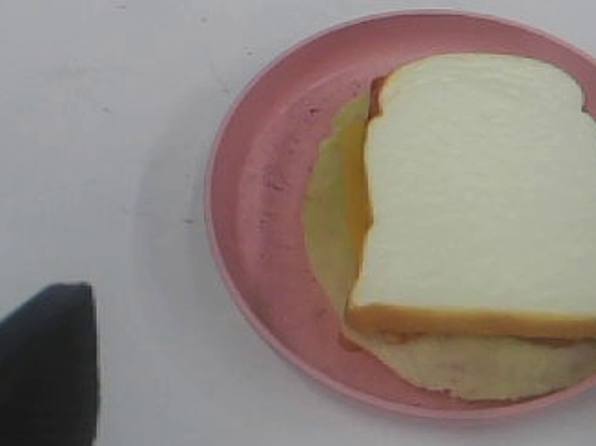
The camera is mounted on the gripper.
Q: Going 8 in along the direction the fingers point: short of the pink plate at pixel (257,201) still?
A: Yes
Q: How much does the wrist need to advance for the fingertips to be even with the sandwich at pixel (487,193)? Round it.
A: Around 9 in forward.
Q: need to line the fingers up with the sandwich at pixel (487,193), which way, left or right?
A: Pretty sure it's right.
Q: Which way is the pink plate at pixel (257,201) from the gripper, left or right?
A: Pretty sure it's left.
